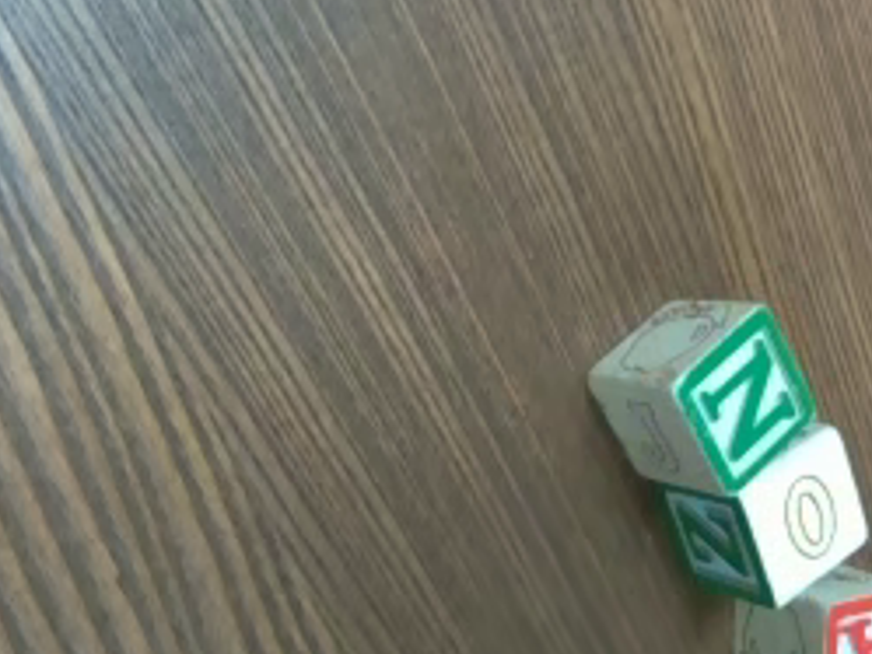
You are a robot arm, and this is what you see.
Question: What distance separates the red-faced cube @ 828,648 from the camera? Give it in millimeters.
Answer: The z-distance from the camera to the red-faced cube @ 828,648 is 251 mm.

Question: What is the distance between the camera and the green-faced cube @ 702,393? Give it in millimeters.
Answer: The green-faced cube @ 702,393 lies at roughly 225 mm from the camera.

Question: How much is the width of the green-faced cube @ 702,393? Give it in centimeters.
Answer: The span of the green-faced cube @ 702,393 from edge to edge is 4.0 cm.

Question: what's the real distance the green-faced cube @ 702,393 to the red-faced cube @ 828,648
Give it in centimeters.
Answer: The distance of the green-faced cube @ 702,393 from the red-faced cube @ 828,648 is about 6.9 cm.

